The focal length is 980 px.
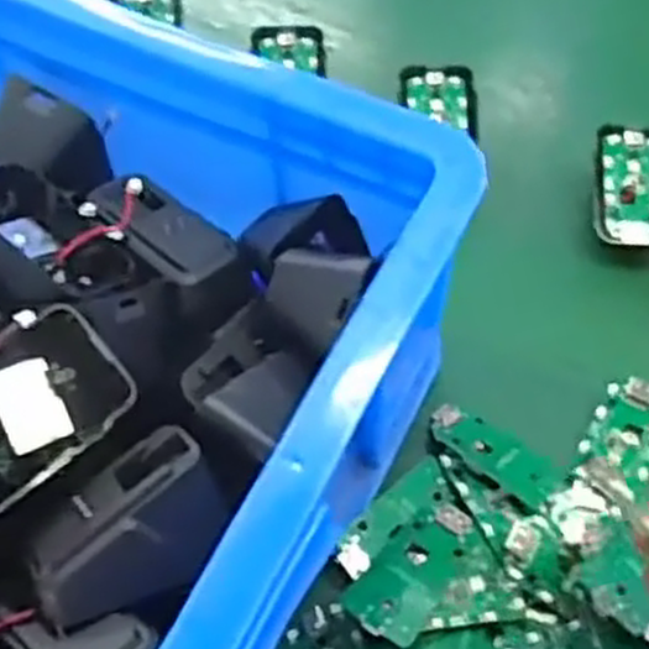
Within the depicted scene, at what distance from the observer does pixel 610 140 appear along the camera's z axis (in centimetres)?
52.1

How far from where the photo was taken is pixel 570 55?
2.714ft

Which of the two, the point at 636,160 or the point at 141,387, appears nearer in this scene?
the point at 141,387

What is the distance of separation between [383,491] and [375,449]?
0.019 meters

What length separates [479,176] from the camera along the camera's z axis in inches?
13.74

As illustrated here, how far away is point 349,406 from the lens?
311 mm

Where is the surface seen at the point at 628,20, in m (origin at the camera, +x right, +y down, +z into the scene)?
(0.246, -0.246, 0.767)

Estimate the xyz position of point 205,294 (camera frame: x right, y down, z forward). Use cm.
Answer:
(-4.7, -1.2, 39.7)

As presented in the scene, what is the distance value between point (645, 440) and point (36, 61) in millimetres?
322

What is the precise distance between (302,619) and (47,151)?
8.58 inches

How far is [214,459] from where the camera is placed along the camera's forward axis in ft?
1.137

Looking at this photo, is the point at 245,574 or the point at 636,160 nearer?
the point at 245,574

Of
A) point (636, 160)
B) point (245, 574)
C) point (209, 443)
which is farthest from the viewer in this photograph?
point (636, 160)

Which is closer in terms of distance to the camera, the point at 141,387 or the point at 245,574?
the point at 245,574

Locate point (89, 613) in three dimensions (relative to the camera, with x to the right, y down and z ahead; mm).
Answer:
(-72, 89, 317)

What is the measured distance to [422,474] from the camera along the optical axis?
43.9 cm

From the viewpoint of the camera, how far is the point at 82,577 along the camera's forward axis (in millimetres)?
317

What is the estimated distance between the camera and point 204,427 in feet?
1.137

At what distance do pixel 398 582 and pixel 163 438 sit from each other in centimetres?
12.0

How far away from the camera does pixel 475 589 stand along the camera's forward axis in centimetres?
40.1

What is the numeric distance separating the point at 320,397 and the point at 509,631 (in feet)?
0.506

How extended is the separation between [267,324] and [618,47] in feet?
1.736

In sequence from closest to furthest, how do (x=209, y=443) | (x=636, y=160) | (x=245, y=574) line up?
(x=245, y=574)
(x=209, y=443)
(x=636, y=160)
